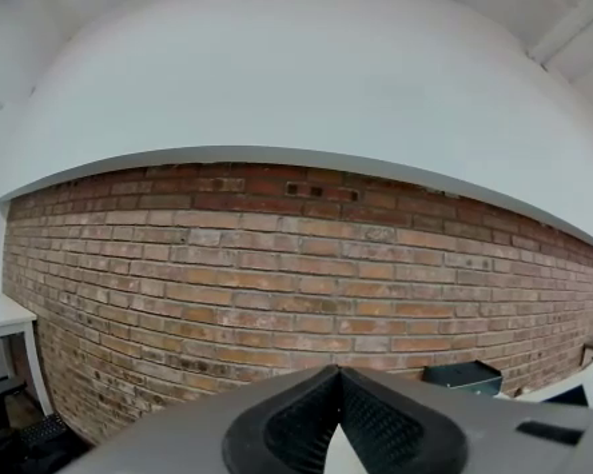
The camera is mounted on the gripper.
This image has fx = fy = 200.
depth of the dark green-black box @ (462, 377) = 399 mm.
measured depth of pixel (183, 361) = 581 mm.
3D distance between pixel (209, 289) and the dark green-black box @ (462, 377) = 861 mm.
sensor-to-pixel (524, 218) distance = 559 mm.
pixel (209, 289) distance to camera = 614 mm.
pixel (454, 317) z-depth = 524 mm.
Euclidean distance pixel (524, 218) to pixel (517, 220) = 61 mm.
